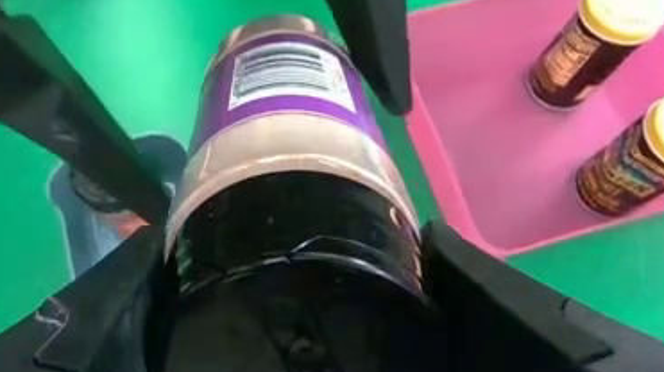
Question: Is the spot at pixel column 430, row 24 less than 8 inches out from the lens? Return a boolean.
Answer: false

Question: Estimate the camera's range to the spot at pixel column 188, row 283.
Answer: roughly 3.1 inches

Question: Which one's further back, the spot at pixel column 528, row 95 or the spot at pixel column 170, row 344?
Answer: the spot at pixel column 528, row 95

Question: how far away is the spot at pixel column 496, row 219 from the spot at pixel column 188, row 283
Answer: roughly 15.9 inches

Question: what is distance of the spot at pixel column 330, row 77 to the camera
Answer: roughly 5.0 inches

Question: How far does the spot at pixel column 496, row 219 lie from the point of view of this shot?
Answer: roughly 18.1 inches

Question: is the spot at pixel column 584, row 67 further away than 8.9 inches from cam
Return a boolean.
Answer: true

